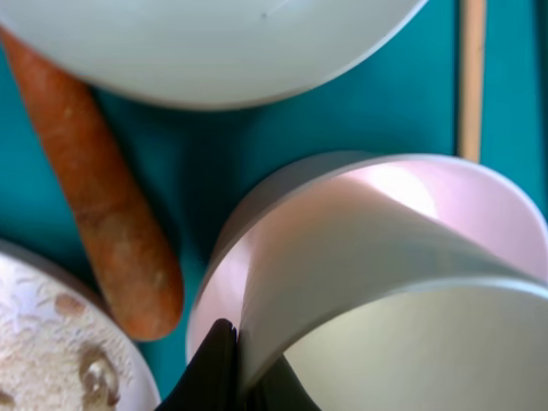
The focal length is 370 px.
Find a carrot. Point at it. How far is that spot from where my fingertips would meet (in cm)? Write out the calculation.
Where the fingertips would meet: at (237, 337), depth ≈ 9.5 cm
Carrot: at (131, 256), depth ≈ 12.2 cm
Forward = object depth - fingertip depth = 12.2 - 9.5 = 2.7 cm
Right of the fingertips ≈ -3.5 cm
Down from the fingertips ≈ -1.7 cm
Straight-line distance = √(forward² + right² + down²) = √(2.7² + (-3.5)² + (-1.7)²) = 4.7 cm
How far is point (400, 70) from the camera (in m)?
0.133
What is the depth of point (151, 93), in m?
0.082
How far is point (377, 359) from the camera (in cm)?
12.2
